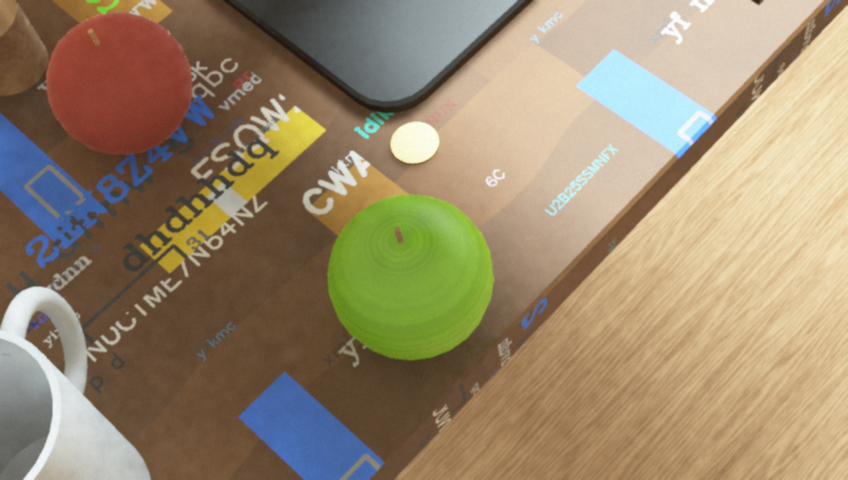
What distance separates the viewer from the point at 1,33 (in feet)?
2.11

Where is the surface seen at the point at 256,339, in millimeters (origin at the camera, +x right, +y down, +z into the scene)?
(-79, 47, 590)

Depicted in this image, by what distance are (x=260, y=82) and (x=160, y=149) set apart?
0.06 m

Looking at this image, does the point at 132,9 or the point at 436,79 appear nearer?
the point at 436,79

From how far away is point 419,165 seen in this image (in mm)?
625

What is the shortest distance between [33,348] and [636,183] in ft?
0.95

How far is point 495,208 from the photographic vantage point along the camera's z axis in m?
0.61

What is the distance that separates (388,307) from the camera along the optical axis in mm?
525

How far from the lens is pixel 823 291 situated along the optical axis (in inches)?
61.70

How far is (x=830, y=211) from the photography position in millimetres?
1618

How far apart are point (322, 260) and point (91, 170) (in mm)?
138

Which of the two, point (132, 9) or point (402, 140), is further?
point (132, 9)

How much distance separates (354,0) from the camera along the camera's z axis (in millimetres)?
667

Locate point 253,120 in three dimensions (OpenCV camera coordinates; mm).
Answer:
(-89, -62, 650)

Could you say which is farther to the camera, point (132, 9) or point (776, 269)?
point (776, 269)

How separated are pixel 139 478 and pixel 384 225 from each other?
0.505ft

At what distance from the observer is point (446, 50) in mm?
644
